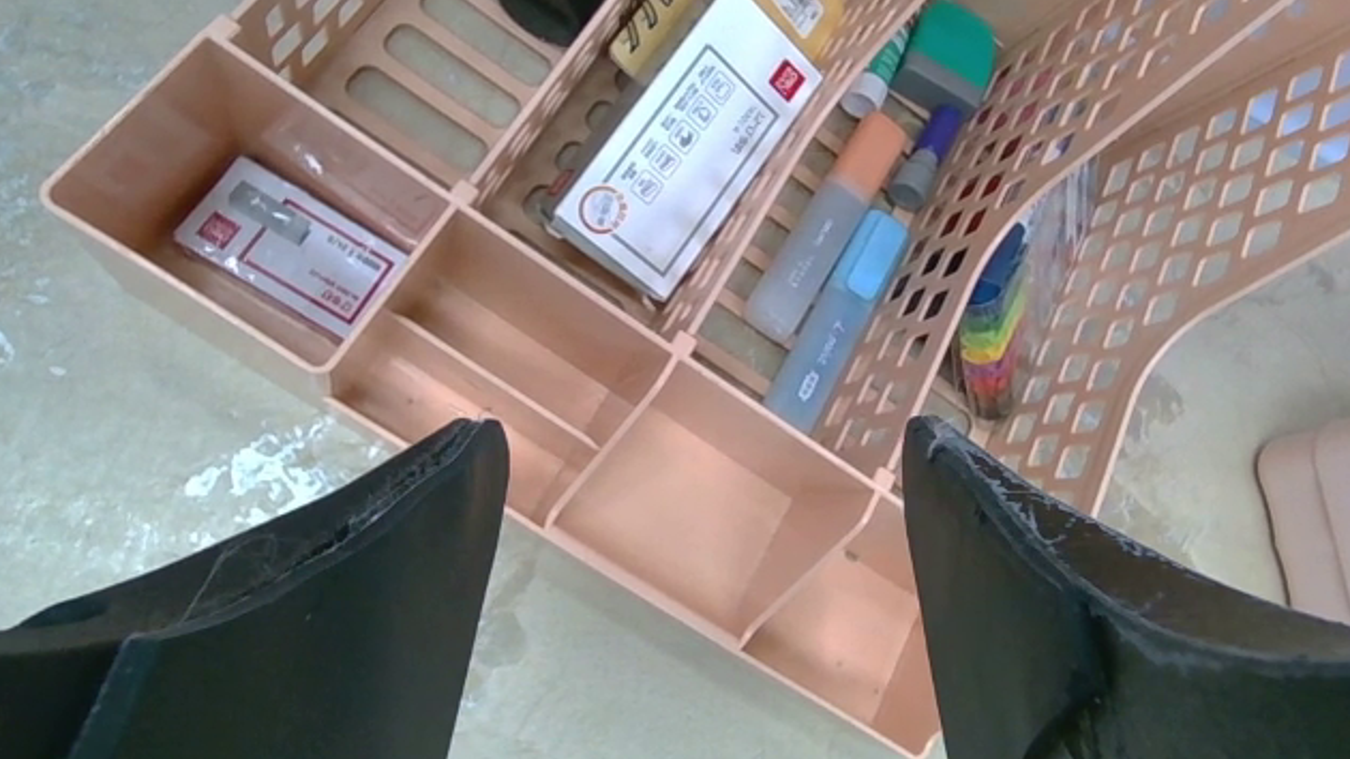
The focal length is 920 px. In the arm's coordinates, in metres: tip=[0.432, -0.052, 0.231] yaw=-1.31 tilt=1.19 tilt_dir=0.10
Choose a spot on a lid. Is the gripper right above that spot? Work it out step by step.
Lid: pixel (877, 144)
Going straight down, the gripper lands at: (505, 524)
Error right in the image: about 0.145 m
Error up in the image: about 0.166 m
Image right, in the arm's axes = (cos(yaw), sin(yaw)) = (cos(-1.31), sin(-1.31)) = (0.258, -0.966)
Image up, in the arm's axes = (-sin(yaw), cos(yaw)) = (0.966, 0.258)
Move = error right * image right + error up * image up = 0.145 * (0.258, -0.966) + 0.166 * (0.966, 0.258) = (0.198, -0.097) m
Goal = tip + move = (0.432, -0.052) + (0.198, -0.097) = (0.630, -0.149) m
Distance to move = sqrt(0.198^2 + (-0.097)^2) = 0.220 m
Lined up (within 0.02 m)? 0.220 >= 0.02, so no
